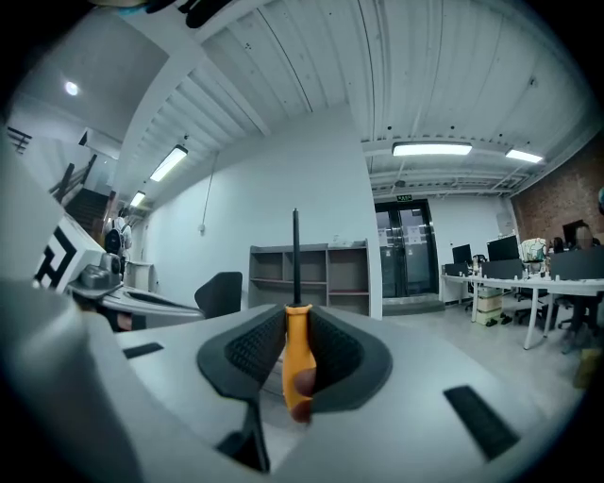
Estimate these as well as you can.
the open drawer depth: not in this picture
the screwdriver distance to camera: 3.6in
